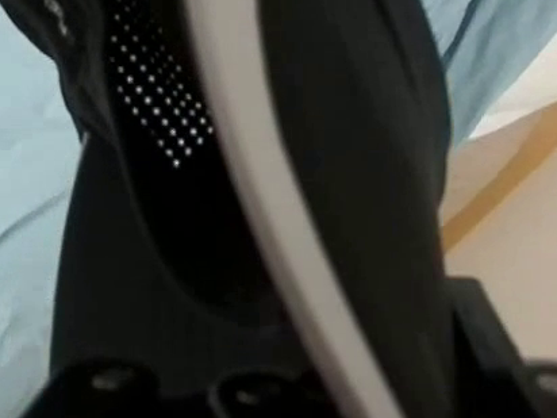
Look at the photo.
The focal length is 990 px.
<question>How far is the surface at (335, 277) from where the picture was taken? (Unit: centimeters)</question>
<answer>11.5 centimeters</answer>
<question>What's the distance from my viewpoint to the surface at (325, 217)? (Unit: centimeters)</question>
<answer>11.6 centimeters</answer>
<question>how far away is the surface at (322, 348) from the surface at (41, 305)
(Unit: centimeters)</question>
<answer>123.7 centimeters</answer>
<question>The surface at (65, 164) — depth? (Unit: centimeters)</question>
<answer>103.8 centimeters</answer>
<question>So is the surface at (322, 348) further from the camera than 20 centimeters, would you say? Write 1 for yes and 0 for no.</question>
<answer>0</answer>
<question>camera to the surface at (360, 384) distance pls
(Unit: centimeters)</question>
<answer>11.4 centimeters</answer>
